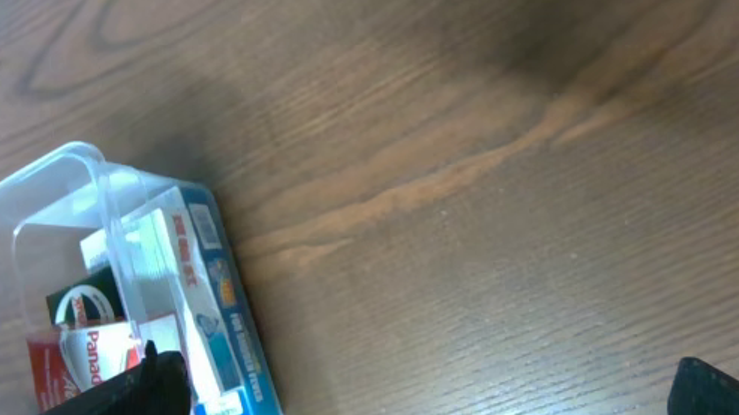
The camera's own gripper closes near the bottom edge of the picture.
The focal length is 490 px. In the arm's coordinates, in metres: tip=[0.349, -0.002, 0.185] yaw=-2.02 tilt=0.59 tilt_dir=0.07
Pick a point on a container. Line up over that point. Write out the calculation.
Container: at (71, 195)
Where the gripper would land: (536, 301)
Offset right in the image ≈ -0.274 m
Offset up in the image ≈ 0.060 m
Image right, in the arm's axes = (cos(yaw), sin(yaw)) = (cos(-2.02), sin(-2.02)) = (-0.434, -0.901)
Image up, in the arm's axes = (-sin(yaw), cos(yaw)) = (0.901, -0.434)
Move = offset right × image right + offset up × image up = -0.274 × (-0.434, -0.901) + 0.060 × (0.901, -0.434) = (0.173, 0.221) m
Goal = tip + move = (0.349, -0.002) + (0.173, 0.221) = (0.522, 0.219) m
Distance to move = √(0.173² + 0.221²) = 0.281 m
Lined up to begin with (within 0.02 m)? 0.281 ≥ 0.02, so no
